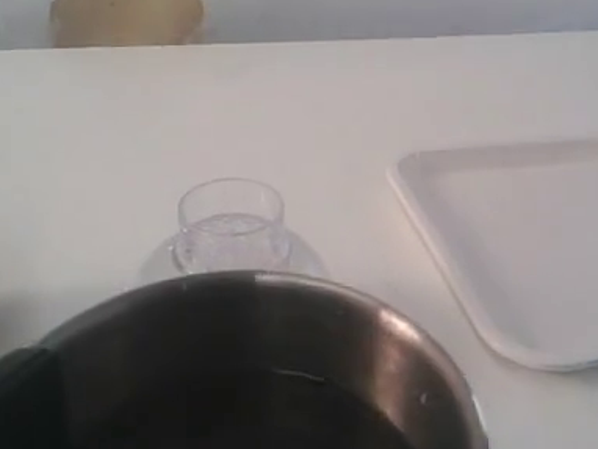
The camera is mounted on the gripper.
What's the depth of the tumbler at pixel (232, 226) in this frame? That's 29.3 centimetres.
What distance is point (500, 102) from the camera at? About 54.7 centimetres from the camera.
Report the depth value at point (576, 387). I'd estimate 31.2 centimetres.
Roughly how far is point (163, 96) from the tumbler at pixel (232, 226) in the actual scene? Around 26.6 centimetres, point to point.
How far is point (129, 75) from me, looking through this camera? I'd say 56.1 centimetres.
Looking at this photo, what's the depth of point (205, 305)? I'd estimate 16.4 centimetres.
